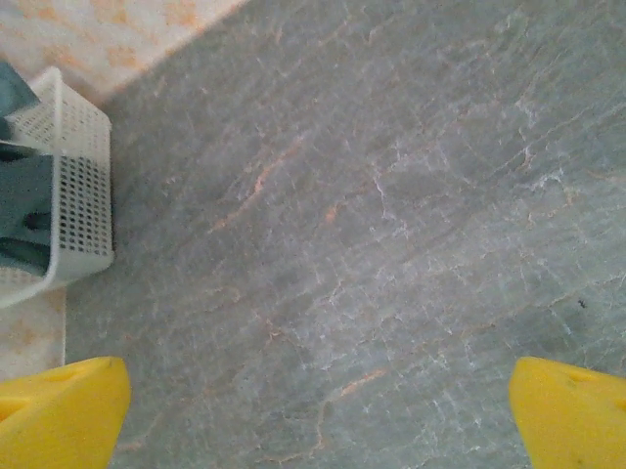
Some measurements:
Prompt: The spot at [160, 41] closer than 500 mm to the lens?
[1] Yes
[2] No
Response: [2]

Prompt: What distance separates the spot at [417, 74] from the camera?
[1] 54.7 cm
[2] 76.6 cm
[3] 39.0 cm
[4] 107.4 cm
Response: [3]

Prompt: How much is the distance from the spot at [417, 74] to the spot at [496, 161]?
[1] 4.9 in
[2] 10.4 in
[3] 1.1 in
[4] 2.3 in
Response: [1]

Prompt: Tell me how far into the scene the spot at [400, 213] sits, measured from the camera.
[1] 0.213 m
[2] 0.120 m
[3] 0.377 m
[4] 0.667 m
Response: [3]

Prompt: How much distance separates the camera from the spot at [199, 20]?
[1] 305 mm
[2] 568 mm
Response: [2]

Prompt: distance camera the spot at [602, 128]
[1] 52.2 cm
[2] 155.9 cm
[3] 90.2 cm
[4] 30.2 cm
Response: [4]

